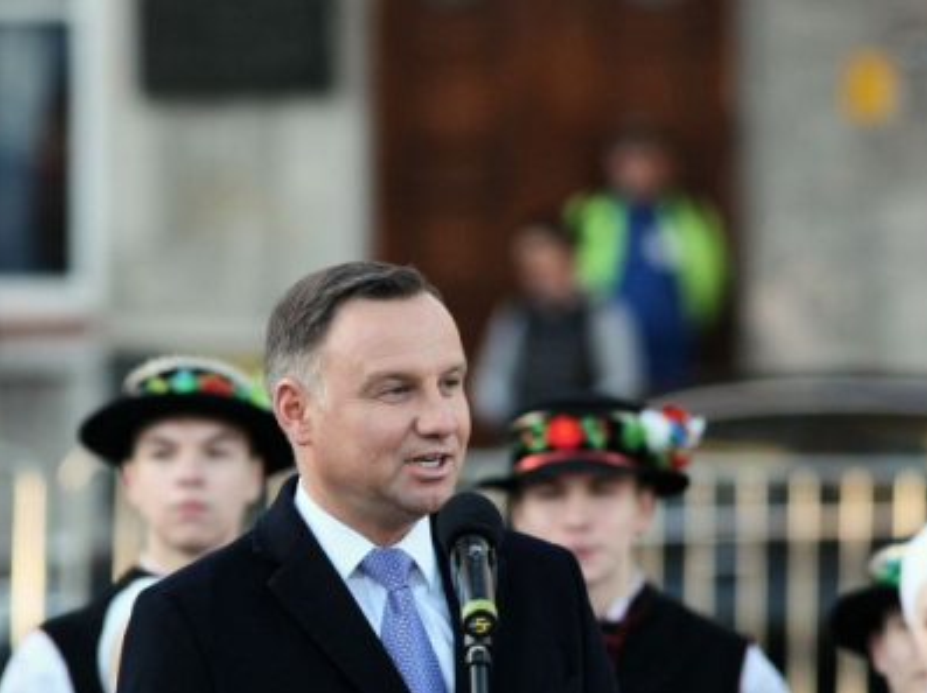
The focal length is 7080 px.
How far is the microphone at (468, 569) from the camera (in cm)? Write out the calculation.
Edges: (484, 495), (473, 644)
Actual size across the view ~ 20.4 cm
Size in the image = sqrt((484 - 473)**2 + (644 - 495)**2) = 149 px
Depth = focal length * actual size / size in the image = 7080 * 20.4 / 149 = 969.3 cm
